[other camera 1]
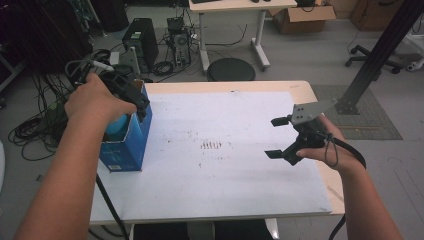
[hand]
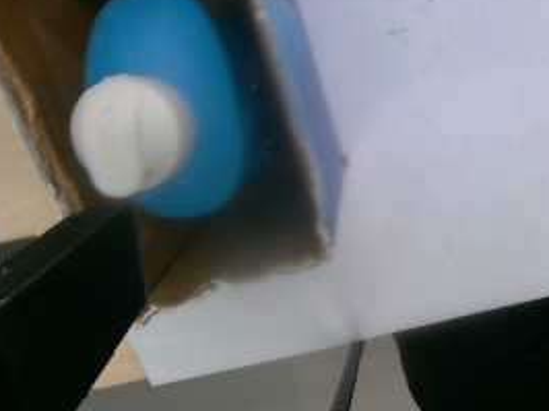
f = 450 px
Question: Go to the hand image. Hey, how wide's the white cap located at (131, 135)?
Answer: 3.3 centimeters

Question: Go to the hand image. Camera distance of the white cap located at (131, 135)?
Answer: 12.0 centimeters

